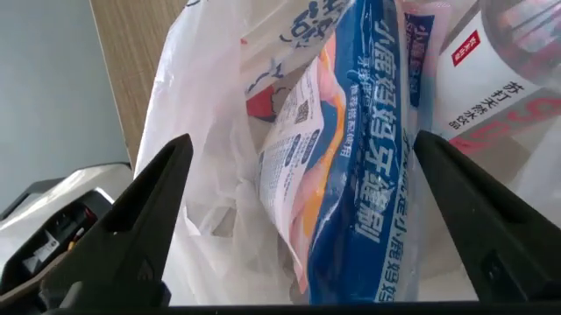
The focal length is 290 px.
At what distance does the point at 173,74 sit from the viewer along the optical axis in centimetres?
15.7

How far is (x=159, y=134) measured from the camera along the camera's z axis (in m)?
0.157

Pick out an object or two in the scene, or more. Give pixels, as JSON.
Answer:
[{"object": "bottle", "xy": [500, 71]}, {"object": "shopping bag", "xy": [206, 122]}, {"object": "packet", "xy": [351, 150]}]

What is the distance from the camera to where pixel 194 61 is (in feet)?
0.539
